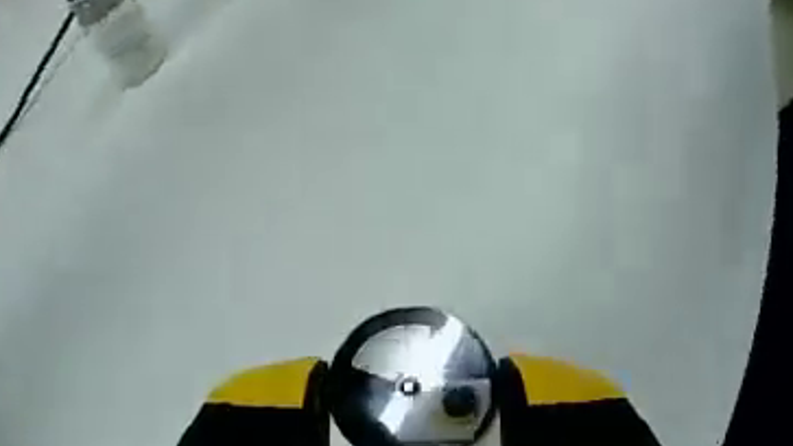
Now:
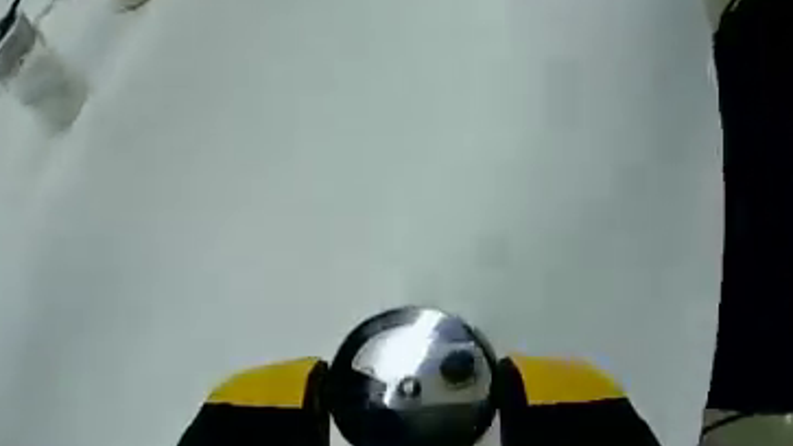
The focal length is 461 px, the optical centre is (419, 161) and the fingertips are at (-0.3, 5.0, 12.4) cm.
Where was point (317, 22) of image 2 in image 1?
[400, 35]
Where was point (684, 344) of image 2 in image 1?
[710, 378]
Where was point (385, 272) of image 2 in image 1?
[415, 280]
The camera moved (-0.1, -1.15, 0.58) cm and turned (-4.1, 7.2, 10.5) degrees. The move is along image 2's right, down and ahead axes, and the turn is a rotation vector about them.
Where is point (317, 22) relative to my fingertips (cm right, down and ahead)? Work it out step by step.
Same point in image 1: (400, 35)
Lens distortion: too large to triangulate
Depth by eye ≈ 28.4 cm
Right of the camera ≈ -6.6 cm
Down from the camera ≈ -9.0 cm
Offset = (right, down, depth) − fingertips = (-6.6, -9.0, 28.4) − (-0.3, 5.0, 12.4) = (-6.3, -14.0, 16.0) cm
Would closing now pinch that exact spot? no
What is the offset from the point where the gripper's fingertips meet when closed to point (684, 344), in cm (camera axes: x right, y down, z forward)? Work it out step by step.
Same point in image 1: (710, 378)
Lens distortion: too large to triangulate
Depth by eye ≈ 17.7 cm
Right of the camera ≈ 12.4 cm
Down from the camera ≈ 8.5 cm
Offset = (right, down, depth) − fingertips = (12.4, 8.5, 17.7) − (-0.3, 5.0, 12.4) = (12.7, 3.5, 5.3) cm
Would closing now pinch that exact spot? no
